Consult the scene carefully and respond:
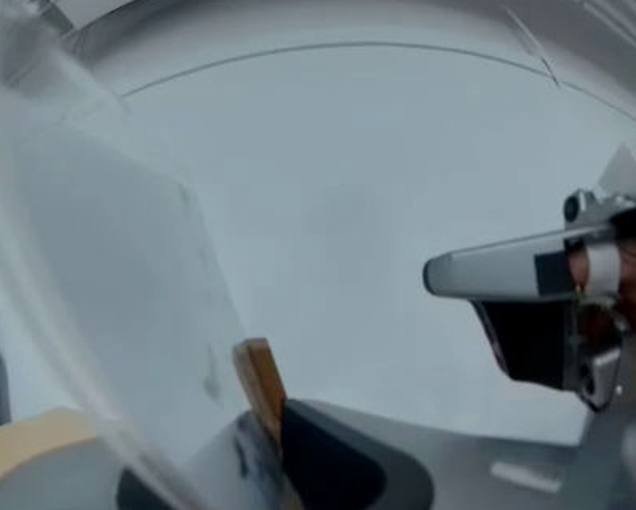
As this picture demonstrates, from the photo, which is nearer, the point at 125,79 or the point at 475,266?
the point at 475,266

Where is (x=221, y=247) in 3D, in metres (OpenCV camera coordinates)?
(-0.280, -0.028, 0.671)

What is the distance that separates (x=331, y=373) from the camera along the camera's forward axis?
61.4cm

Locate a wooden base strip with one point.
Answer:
[269, 413]

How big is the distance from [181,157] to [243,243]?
1.343 feet

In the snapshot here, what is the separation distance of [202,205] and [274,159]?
0.888ft

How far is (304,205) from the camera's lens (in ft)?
2.332

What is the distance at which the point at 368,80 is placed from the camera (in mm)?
833

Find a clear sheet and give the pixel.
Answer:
(82, 275)

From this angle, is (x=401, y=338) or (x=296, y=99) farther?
(x=296, y=99)

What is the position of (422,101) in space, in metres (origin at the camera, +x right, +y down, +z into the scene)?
(0.402, -0.559, 0.827)

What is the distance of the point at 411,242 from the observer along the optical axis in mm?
704

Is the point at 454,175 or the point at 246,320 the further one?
the point at 454,175

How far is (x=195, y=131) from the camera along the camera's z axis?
2.486 feet

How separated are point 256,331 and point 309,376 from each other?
19.0cm

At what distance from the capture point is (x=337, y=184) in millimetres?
730

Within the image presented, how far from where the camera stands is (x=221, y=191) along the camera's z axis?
71.1cm

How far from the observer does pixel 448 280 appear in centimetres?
13.5

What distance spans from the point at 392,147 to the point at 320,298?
1.735ft
